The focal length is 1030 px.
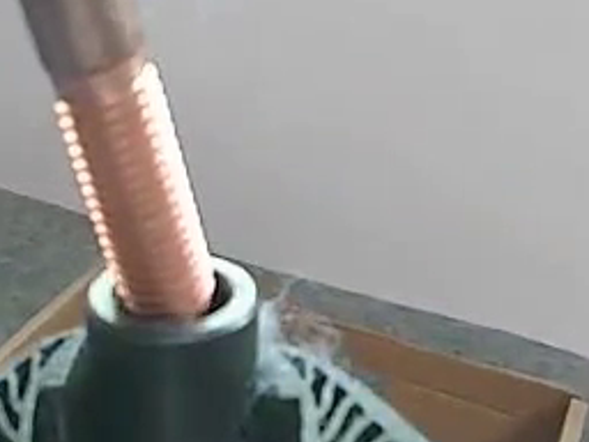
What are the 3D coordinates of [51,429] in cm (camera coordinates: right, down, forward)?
(-2.5, 2.2, 11.0)

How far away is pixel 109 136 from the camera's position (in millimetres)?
95

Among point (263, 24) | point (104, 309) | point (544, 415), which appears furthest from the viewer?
point (263, 24)

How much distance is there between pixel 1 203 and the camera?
58.1 centimetres

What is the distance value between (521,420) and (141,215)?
30.1 cm

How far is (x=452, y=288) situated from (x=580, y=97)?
0.118 meters

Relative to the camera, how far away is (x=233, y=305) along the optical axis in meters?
0.107

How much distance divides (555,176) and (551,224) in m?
0.024

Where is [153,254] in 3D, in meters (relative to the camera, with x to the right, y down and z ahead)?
(-0.014, 0.003, 0.101)

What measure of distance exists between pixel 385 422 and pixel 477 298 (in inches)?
15.33

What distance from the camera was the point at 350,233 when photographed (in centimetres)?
50.0

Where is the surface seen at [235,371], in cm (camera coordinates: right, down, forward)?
(-0.6, 1.5, 10.7)

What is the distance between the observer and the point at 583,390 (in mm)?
469

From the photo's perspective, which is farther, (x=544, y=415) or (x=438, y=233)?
(x=438, y=233)

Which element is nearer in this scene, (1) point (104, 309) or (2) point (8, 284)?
(1) point (104, 309)

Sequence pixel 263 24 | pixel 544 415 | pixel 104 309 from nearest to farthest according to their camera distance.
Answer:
pixel 104 309 < pixel 544 415 < pixel 263 24

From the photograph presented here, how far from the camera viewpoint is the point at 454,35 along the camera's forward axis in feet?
1.401

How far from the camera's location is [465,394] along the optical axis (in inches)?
15.04

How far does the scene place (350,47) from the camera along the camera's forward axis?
1.481 feet

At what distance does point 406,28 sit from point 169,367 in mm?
351

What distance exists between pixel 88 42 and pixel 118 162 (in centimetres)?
1.2

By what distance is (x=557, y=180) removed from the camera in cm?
43.9

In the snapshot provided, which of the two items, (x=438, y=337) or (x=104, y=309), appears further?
(x=438, y=337)
